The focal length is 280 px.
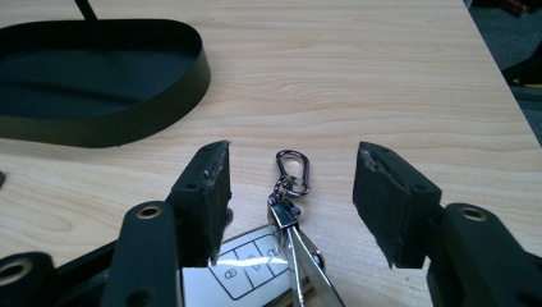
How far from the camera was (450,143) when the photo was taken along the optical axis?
18.0 cm

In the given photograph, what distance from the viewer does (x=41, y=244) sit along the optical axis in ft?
0.525

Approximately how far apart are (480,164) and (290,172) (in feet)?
0.377

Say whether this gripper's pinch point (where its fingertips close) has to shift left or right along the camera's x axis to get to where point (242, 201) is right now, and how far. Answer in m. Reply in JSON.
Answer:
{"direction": "left", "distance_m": 0.026}

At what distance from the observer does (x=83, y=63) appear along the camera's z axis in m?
0.301

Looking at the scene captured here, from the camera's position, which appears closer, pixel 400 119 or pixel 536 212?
pixel 536 212

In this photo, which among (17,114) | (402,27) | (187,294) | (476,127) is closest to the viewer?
(187,294)

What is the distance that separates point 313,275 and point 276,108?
5.45 inches

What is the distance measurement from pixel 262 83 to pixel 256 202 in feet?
0.400

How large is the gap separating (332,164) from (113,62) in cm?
26.1

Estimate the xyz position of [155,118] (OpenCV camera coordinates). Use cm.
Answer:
(-8.6, -2.6, 20.7)

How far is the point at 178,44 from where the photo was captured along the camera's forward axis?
0.971 feet

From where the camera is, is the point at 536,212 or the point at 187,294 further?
the point at 536,212

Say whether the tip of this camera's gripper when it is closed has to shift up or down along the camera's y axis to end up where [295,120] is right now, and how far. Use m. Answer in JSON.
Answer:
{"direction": "up", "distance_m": 0.031}

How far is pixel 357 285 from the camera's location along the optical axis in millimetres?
129

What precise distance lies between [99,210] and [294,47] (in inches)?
8.83

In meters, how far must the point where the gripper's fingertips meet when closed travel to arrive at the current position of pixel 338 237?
0.057

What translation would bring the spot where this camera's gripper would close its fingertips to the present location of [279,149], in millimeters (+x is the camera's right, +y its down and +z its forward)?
(-3, -9, 80)

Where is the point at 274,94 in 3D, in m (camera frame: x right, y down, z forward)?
(0.003, -0.050, 0.234)

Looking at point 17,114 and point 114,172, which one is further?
point 17,114

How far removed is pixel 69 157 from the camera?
0.207 m

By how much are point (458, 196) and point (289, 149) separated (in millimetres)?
103

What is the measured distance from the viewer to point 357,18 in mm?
316

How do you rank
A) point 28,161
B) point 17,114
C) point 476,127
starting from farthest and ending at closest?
point 17,114 > point 28,161 > point 476,127

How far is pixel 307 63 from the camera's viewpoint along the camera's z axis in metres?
0.262

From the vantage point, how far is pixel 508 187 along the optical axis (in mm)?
155

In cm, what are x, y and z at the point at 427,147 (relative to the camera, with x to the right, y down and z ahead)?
(10.2, -0.4, 18.0)
